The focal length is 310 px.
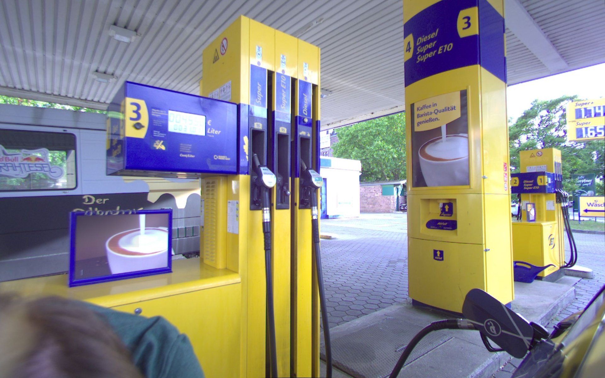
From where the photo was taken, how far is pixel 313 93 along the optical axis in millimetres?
2069

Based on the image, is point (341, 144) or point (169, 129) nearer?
point (169, 129)

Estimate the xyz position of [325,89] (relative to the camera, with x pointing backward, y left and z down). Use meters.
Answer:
(-1.77, -0.15, -0.52)

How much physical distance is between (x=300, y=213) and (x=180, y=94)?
31.4ft

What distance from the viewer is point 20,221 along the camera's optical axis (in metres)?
3.97

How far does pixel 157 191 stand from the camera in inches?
190

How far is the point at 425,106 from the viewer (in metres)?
3.63

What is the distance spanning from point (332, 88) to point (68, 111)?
4392mm

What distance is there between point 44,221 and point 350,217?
21.3 meters

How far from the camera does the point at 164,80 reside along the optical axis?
1230mm

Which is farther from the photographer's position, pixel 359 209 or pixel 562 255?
pixel 359 209

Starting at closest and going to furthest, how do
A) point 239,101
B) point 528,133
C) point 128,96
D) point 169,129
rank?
point 169,129, point 128,96, point 239,101, point 528,133

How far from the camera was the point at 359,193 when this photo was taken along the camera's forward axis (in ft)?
84.3

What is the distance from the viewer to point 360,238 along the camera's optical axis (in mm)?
11111

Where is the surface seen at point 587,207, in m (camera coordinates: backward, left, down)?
(-18.43, -17.05, 1.25)

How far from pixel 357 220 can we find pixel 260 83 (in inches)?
817

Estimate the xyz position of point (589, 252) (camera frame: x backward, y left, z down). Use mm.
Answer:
(-9292, -8642, 1907)

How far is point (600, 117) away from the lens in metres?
16.1

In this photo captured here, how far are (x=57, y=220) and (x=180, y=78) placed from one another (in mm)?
4303

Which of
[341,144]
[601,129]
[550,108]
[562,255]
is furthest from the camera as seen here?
[341,144]

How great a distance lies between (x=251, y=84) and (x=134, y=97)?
2.00 ft

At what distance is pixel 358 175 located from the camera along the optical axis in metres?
25.7

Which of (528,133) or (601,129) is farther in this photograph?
(528,133)
